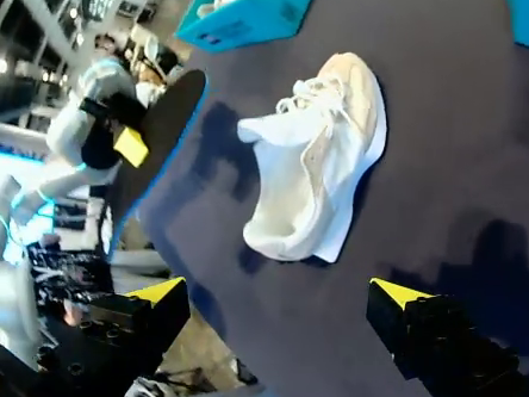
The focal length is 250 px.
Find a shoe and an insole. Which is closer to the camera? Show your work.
Shoe: at (315, 167), depth ≈ 24.3 cm
Insole: at (161, 132), depth ≈ 21.7 cm
Depths: 21.7 < 24.3
Answer: insole
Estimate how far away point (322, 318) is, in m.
0.32
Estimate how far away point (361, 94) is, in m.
0.27
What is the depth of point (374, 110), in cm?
27.8
